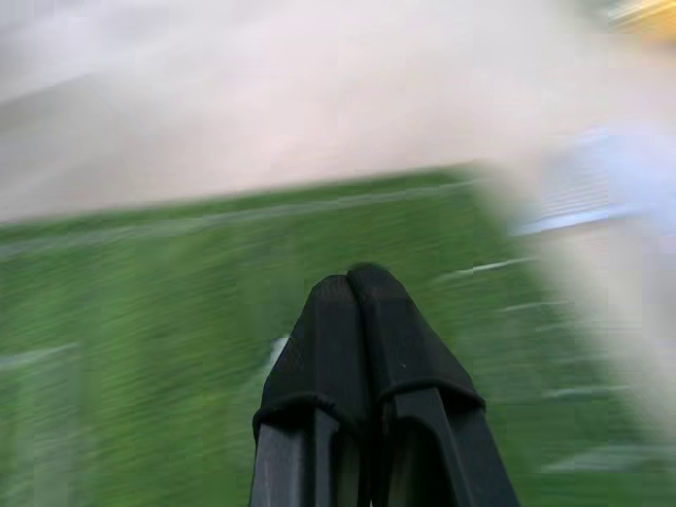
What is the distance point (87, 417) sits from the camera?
5.38 inches

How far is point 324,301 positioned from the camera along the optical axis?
2.97 inches

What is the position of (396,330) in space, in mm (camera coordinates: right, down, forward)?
(10, 12, 67)

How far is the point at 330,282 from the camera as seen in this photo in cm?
8.4

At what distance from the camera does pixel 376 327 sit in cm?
6.8

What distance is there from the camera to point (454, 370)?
2.53 inches

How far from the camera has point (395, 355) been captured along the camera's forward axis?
0.208 feet

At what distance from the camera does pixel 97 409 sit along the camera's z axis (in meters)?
0.138

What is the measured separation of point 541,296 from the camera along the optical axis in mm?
185

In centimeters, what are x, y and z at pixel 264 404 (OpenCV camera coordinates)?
(-1.0, 2.3, 6.2)

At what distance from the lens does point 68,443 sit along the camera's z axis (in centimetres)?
13.2

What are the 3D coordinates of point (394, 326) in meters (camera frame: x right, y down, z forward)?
(0.010, 0.012, 0.068)
